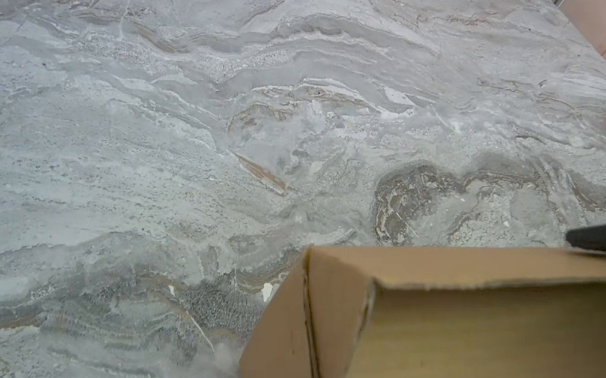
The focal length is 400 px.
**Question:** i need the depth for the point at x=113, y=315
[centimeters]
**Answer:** Looks like 24.0 centimeters.

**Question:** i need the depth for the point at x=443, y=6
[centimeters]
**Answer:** Looks like 54.9 centimeters.

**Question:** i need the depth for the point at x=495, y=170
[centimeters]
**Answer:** Looks like 40.1 centimeters.

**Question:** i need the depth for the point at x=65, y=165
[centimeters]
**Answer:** Looks like 28.7 centimeters.

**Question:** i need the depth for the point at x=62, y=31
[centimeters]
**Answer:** Looks like 35.4 centimeters.

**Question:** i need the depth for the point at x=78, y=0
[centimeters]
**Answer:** Looks like 37.9 centimeters.

